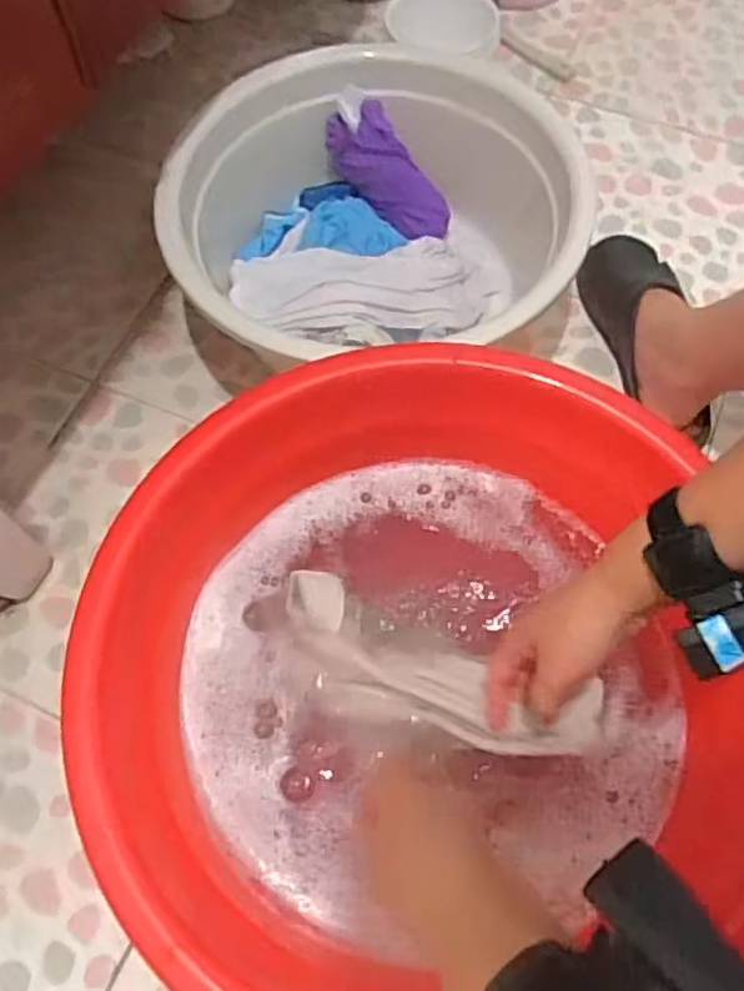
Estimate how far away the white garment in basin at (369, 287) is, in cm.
76.3
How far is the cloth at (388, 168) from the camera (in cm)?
78.3
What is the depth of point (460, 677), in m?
0.56
